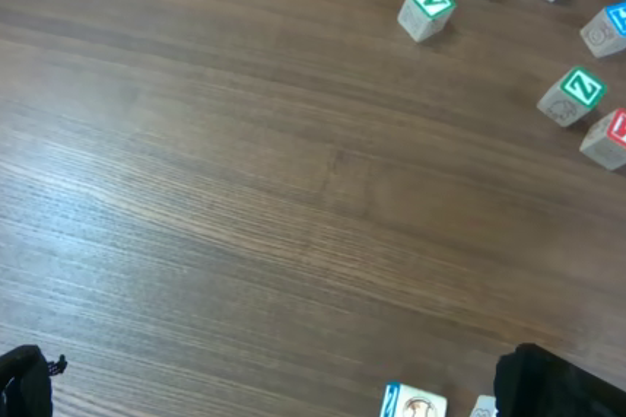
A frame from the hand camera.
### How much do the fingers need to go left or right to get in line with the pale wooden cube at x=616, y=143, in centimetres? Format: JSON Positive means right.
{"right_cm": 25.4}

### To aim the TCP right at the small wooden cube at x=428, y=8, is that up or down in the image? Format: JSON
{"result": "up"}

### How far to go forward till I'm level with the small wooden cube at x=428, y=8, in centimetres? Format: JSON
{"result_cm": 34.4}

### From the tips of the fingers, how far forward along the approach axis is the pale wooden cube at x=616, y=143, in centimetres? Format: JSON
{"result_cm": 27.0}

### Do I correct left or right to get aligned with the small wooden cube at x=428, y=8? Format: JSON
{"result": "right"}

